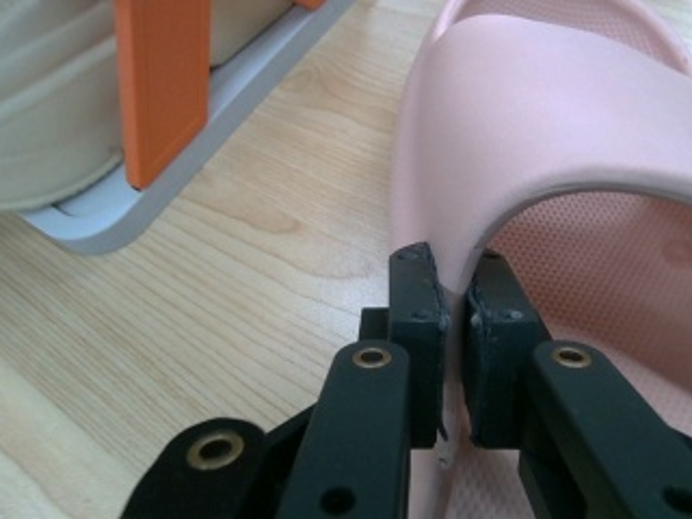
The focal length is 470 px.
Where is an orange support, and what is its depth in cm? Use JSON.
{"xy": [163, 27], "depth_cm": 15.0}
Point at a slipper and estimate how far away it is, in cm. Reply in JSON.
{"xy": [580, 165], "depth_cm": 8.4}
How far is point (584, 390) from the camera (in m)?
0.065
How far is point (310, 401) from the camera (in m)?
0.149
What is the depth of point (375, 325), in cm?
8.9
